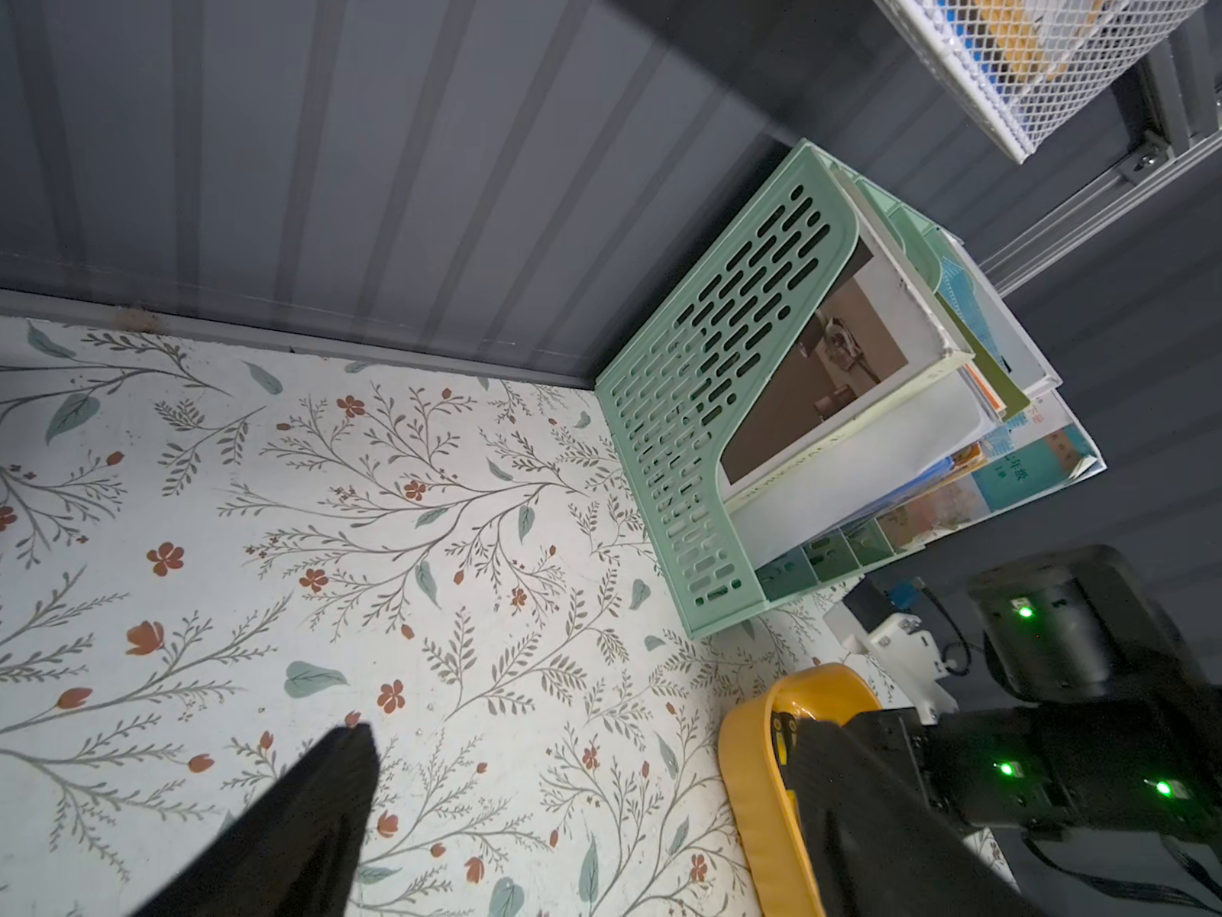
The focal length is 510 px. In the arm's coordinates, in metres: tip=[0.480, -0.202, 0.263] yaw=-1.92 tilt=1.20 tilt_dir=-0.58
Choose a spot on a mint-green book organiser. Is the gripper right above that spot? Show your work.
Mint-green book organiser: at (701, 397)
Going straight down, the gripper lands at: (332, 839)
Offset right in the image: about 0.192 m
Offset up in the image: about 0.284 m
Image right, in the arm's axes = (cos(yaw), sin(yaw)) = (cos(-1.92), sin(-1.92)) = (-0.342, -0.940)
Image up, in the arm's axes = (-sin(yaw), cos(yaw)) = (0.940, -0.342)
Move = offset right * image right + offset up * image up = 0.192 * (-0.342, -0.940) + 0.284 * (0.940, -0.342) = (0.201, -0.278) m
Goal = tip + move = (0.480, -0.202) + (0.201, -0.278) = (0.681, -0.480) m
Length of the move = sqrt(0.201^2 + (-0.278)^2) = 0.343 m
Lined up (within 0.02 m)? 0.343 >= 0.02, so no
